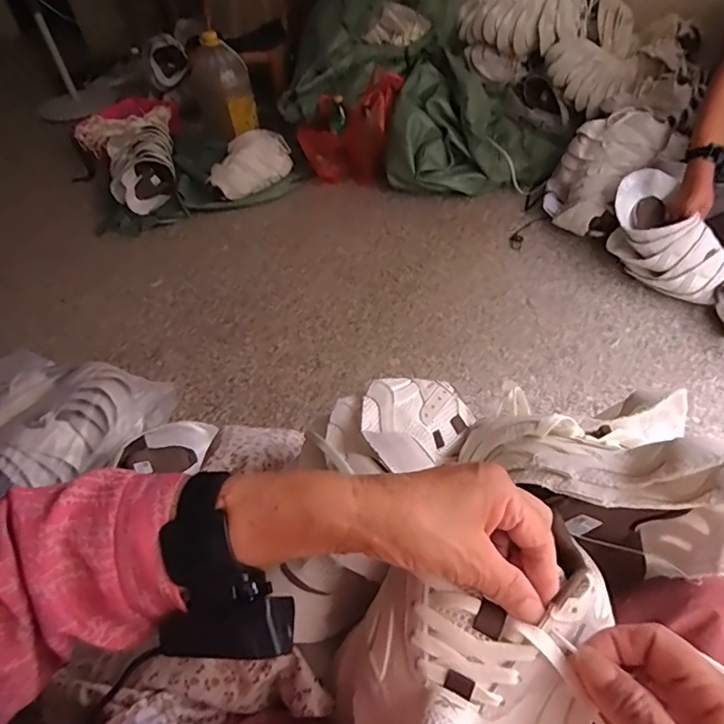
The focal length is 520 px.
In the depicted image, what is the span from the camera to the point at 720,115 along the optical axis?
110.5 centimetres

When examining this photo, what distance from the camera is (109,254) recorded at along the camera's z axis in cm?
138.7

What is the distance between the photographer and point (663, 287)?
1157mm

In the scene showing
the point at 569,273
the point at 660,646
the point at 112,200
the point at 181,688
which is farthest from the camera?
the point at 112,200

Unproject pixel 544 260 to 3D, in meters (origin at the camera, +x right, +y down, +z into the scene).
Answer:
(0.472, -0.264, 1.345)

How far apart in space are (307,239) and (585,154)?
2.534 ft

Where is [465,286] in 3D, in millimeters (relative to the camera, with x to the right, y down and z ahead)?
(256, -186, 1288)

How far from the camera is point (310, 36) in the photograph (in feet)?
5.282

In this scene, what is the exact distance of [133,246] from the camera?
1.423m

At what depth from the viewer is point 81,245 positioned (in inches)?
53.23

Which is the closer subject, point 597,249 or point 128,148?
point 597,249

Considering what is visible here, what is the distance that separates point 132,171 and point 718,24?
1793 millimetres

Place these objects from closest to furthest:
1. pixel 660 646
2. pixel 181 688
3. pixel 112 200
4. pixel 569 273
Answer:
1. pixel 660 646
2. pixel 181 688
3. pixel 569 273
4. pixel 112 200

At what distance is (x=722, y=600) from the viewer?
1.156 feet

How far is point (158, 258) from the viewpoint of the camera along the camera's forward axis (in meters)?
1.386

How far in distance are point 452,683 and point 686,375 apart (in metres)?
0.982

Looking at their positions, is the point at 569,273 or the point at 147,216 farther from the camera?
the point at 147,216

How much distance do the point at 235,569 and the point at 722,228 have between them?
1577mm

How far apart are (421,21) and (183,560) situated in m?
1.857

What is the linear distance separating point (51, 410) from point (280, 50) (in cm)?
152.8

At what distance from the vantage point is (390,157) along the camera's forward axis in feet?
5.094

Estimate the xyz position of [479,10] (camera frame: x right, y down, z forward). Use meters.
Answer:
(0.366, -1.098, 1.624)
